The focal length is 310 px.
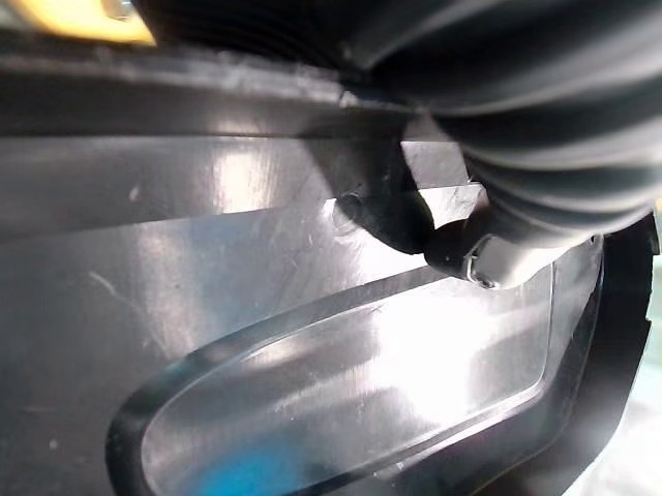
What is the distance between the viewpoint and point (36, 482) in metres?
0.065

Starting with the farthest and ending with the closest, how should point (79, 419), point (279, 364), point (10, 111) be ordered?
point (279, 364) > point (79, 419) > point (10, 111)

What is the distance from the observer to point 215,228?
0.072m

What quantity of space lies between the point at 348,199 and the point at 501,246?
4.0 cm

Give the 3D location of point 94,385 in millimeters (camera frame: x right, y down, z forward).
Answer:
(-53, 28, 67)

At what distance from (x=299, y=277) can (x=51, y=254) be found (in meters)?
0.051

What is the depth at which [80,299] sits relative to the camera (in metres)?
0.063

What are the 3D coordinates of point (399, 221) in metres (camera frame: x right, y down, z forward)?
(0.018, -0.011, 0.098)

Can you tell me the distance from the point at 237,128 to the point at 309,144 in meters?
0.017

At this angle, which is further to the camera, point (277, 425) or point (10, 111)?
point (277, 425)

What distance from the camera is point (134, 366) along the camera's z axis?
2.81 inches

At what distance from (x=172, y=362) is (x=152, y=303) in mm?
16

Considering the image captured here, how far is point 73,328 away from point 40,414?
19 millimetres

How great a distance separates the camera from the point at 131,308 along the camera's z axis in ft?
0.224

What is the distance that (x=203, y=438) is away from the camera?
0.083 metres

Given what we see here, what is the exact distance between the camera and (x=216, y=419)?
3.26 inches

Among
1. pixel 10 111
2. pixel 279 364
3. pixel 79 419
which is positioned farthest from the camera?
pixel 279 364

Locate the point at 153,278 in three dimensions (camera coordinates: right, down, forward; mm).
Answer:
(-41, 4, 69)

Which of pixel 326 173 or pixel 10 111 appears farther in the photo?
pixel 326 173

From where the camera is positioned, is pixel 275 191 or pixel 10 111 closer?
pixel 10 111

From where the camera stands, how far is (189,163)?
6.5 cm

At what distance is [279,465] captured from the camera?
0.313 ft

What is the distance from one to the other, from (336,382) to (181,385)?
45mm
